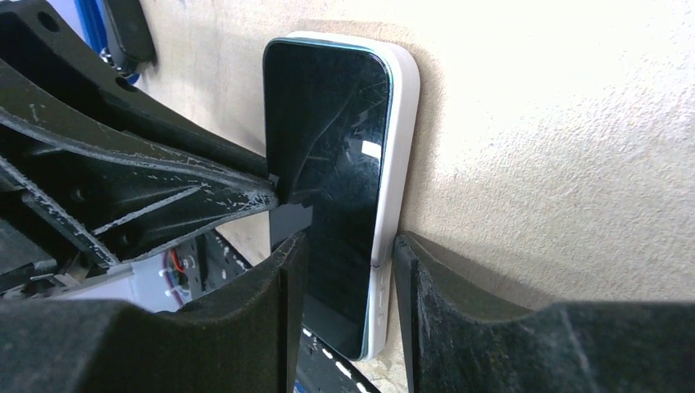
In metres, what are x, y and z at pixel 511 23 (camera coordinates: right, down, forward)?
(0.044, -0.050, 0.098)

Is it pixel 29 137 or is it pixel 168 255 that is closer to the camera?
pixel 29 137

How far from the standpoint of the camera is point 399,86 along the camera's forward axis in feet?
0.37

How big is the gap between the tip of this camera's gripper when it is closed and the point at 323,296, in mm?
43

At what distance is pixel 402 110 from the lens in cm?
11.8

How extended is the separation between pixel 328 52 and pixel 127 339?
11.5 centimetres

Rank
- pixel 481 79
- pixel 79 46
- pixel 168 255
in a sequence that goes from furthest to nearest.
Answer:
pixel 168 255, pixel 79 46, pixel 481 79

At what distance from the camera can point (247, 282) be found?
9.0 centimetres

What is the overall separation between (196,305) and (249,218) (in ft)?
0.60

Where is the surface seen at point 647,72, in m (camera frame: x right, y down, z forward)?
(0.067, -0.030, 0.081)

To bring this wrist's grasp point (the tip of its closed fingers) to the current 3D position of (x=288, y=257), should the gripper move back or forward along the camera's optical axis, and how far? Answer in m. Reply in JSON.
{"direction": "back", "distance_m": 0.040}

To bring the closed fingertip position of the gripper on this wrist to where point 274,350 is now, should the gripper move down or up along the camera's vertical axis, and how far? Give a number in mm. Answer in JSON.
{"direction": "down", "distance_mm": 20}

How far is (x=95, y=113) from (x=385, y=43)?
5.02 inches

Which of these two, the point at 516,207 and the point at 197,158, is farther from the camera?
the point at 197,158

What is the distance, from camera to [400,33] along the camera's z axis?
12.4 cm

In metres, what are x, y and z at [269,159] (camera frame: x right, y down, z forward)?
(-0.041, -0.021, 0.172)

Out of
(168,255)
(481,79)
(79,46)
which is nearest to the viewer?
(481,79)

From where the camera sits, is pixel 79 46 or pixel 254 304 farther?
pixel 79 46

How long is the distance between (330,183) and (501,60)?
0.08 m

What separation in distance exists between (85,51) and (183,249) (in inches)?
9.39

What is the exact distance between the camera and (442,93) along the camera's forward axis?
11.9 centimetres

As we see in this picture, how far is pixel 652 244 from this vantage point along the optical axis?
89mm

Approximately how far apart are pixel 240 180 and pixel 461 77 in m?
0.10

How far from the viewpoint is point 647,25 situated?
0.08 m

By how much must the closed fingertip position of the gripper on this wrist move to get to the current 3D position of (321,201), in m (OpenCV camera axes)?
(-0.013, -0.015, 0.006)

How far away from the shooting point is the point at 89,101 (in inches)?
5.87

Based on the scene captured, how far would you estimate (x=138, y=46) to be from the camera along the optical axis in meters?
0.28
